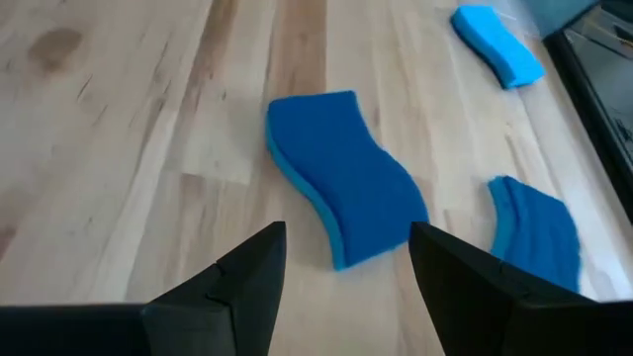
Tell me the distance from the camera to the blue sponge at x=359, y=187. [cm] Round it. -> Roughly 18 centimetres.
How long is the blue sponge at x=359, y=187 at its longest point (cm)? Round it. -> Roughly 10 centimetres.
